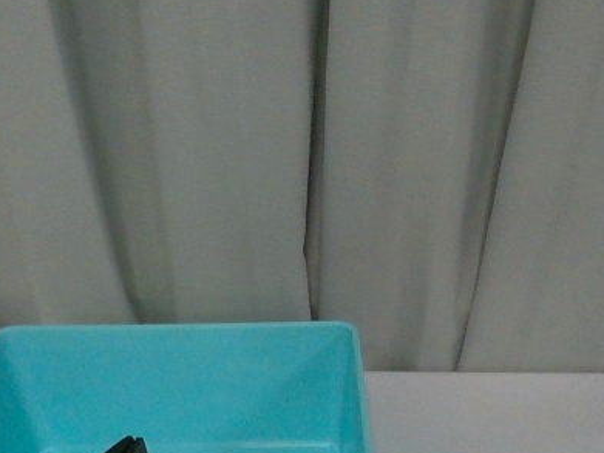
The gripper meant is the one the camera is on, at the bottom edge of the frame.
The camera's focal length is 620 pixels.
[request] Along the gripper's forward direction, how far do the fingertips have left to the turquoise plastic bin @ column 359, row 398? Use cm.
[reply] 19.1 cm
